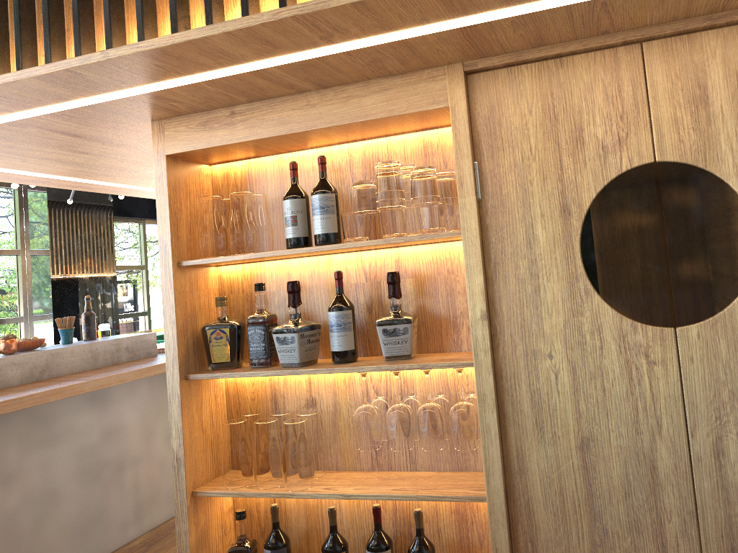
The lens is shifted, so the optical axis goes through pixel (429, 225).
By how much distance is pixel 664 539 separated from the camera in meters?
1.67

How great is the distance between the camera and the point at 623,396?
1.72 meters

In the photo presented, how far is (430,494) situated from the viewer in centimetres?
188

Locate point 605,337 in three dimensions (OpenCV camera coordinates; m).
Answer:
(0.48, 0.30, 1.74)

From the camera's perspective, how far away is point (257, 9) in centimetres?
155

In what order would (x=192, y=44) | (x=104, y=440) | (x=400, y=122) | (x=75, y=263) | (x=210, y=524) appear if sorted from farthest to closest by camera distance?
(x=75, y=263) → (x=104, y=440) → (x=210, y=524) → (x=400, y=122) → (x=192, y=44)

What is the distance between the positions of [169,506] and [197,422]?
241 cm

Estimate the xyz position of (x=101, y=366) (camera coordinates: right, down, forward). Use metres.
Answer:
(-1.91, 0.82, 3.73)

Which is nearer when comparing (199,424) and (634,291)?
(634,291)

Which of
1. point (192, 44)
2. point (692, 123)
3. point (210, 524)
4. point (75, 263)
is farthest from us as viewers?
point (75, 263)

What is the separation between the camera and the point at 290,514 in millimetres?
2236

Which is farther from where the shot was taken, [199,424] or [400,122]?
[199,424]

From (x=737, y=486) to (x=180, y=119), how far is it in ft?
6.53

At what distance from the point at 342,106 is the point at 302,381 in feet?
3.19

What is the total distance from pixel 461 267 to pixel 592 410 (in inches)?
23.9

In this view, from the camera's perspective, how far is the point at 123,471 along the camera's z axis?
3.79 metres

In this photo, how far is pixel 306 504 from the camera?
2220 millimetres

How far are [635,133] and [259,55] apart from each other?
1.02 metres

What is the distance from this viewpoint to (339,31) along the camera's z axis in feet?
5.08

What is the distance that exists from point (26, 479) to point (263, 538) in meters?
1.72

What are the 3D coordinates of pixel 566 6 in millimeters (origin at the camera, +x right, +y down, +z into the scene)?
(326, -522, 1527)

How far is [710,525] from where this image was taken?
5.37 feet

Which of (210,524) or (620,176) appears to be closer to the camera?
(620,176)
